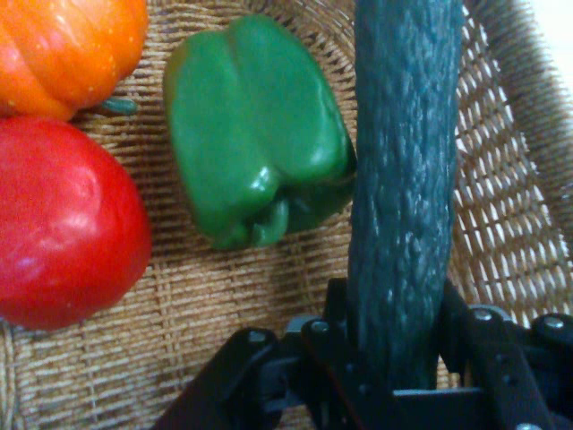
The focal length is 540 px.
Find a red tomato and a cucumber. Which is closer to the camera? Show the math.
Red tomato: at (67, 234), depth ≈ 17.8 cm
Cucumber: at (404, 178), depth ≈ 14.5 cm
Depths: 14.5 < 17.8
Closer to the camera: cucumber
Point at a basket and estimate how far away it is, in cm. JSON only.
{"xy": [224, 295], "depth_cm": 23.4}
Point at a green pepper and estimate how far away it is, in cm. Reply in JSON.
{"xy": [254, 134], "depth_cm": 19.3}
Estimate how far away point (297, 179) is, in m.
0.189
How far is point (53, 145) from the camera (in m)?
0.185
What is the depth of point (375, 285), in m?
0.150
